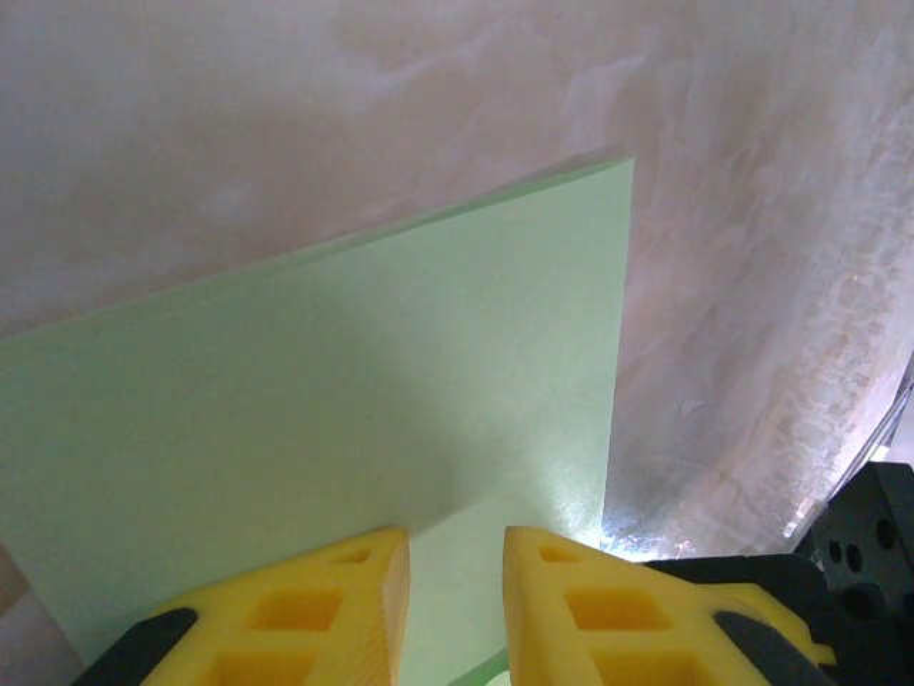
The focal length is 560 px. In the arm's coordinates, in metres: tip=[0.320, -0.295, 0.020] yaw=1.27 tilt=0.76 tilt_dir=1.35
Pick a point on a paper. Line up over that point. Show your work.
Paper: pixel (204, 432)
Going straight down, the gripper lands at: (431, 537)
Offset right in the image ≈ -0.033 m
Offset up in the image ≈ 0.036 m
Image right, in the arm's axes = (cos(yaw), sin(yaw)) = (cos(1.27), sin(1.27)) = (0.296, 0.955)
Image up, in the arm's axes = (-sin(yaw), cos(yaw)) = (-0.955, 0.296)
Move = offset right * image right + offset up * image up = -0.033 * (0.296, 0.955) + 0.036 * (-0.955, 0.296) = (-0.044, -0.021) m
New position = tip + move = (0.320, -0.295) + (-0.044, -0.021) = (0.276, -0.316) m
Length of the move = sqrt((-0.044)^2 + (-0.021)^2) = 0.049 m
Lined up to begin with (within 0.02 m)? 0.049 >= 0.02, so no
